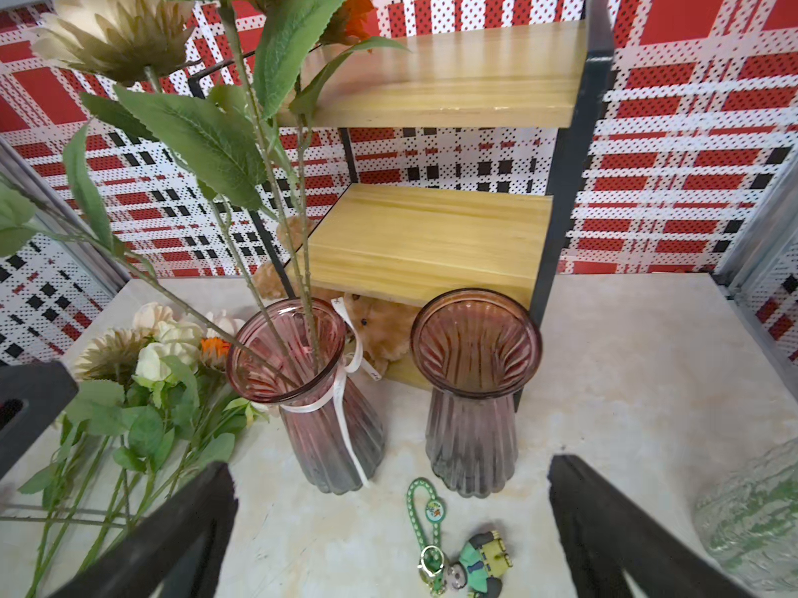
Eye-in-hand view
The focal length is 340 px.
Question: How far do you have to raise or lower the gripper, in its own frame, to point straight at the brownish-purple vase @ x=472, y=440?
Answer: Down by 15.6 cm

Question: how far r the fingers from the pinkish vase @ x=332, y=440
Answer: About 24.6 cm

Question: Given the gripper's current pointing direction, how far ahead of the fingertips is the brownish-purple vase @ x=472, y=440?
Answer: About 15.2 cm

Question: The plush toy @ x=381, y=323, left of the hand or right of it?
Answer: Left

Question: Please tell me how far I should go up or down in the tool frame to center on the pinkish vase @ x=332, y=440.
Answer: Down by 17.2 cm

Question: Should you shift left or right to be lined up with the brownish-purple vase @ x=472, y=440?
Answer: Right

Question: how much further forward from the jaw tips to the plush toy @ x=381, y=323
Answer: About 30.7 cm

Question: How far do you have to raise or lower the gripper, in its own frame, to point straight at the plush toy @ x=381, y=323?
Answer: Down by 13.5 cm

